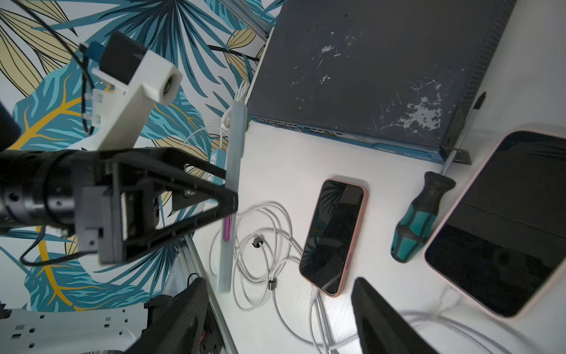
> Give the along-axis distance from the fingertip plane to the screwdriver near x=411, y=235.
approximately 99 mm
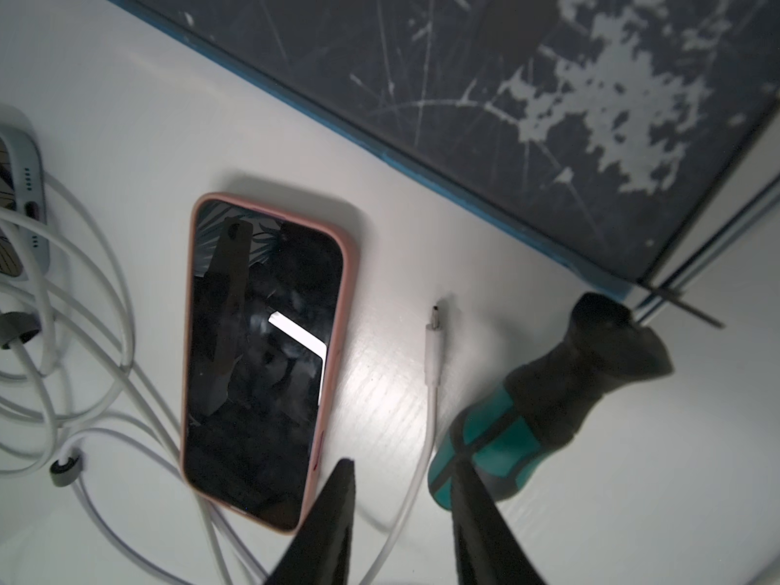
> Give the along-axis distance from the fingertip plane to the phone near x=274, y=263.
approximately 63 mm
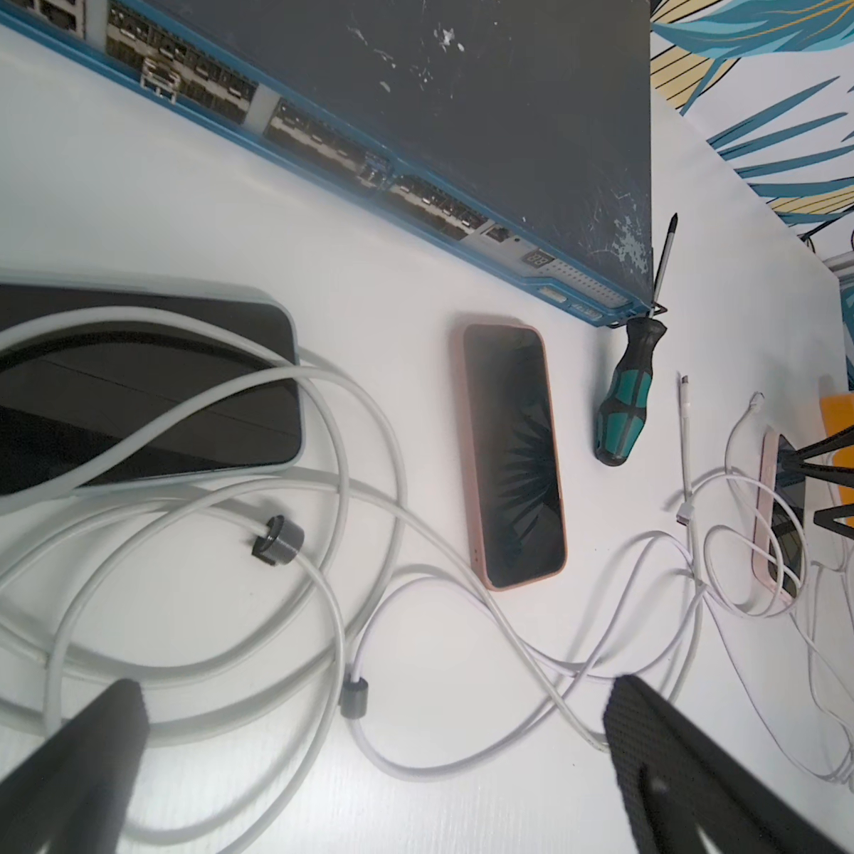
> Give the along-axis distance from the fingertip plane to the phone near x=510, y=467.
approximately 185 mm
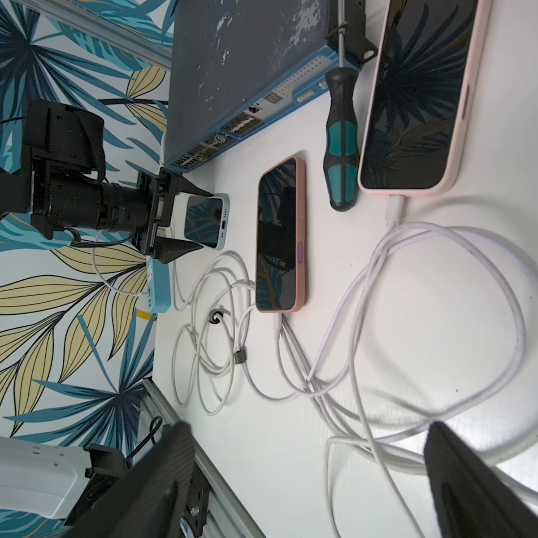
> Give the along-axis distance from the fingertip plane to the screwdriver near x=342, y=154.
approximately 185 mm
